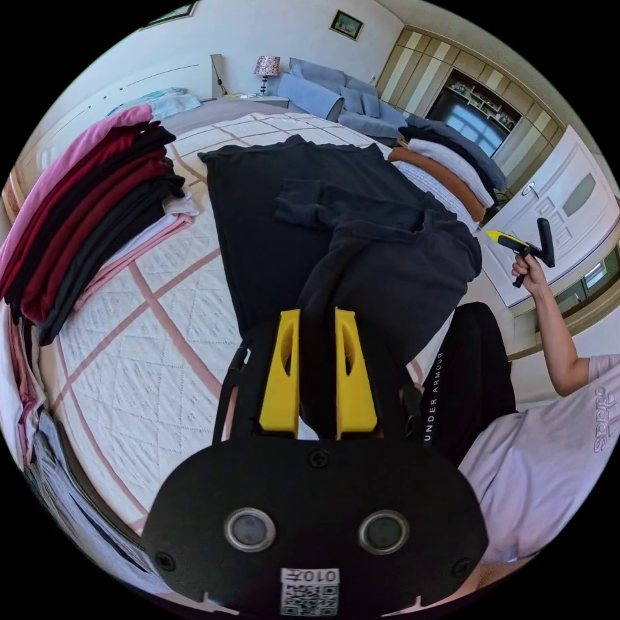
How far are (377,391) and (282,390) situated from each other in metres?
0.04

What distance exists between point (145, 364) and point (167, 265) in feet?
0.41

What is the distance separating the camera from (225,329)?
0.18 m

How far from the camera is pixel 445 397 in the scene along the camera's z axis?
0.30m

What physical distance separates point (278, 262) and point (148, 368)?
0.19 m

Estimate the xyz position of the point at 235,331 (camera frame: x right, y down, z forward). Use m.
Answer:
(-0.077, 0.021, 0.184)

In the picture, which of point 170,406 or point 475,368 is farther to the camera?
point 475,368

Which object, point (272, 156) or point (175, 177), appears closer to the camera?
point (175, 177)

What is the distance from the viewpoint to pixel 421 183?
44.6 cm

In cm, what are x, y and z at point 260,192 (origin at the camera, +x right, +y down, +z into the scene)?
(-8.4, -19.8, 27.6)

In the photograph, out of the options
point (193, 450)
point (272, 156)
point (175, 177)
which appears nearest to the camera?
point (193, 450)

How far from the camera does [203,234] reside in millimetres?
229

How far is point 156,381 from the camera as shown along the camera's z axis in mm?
144

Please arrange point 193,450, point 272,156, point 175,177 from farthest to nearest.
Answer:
point 272,156 → point 175,177 → point 193,450

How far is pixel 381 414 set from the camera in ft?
0.20

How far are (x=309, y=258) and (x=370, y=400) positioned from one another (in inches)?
7.73

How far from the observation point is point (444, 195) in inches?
16.57

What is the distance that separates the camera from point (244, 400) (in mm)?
67

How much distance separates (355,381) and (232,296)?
0.16 meters

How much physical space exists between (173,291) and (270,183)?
0.820 ft

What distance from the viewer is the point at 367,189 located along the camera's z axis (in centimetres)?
34.6

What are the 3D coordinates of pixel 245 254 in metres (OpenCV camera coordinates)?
(-0.079, -0.069, 0.219)

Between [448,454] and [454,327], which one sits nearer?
[448,454]
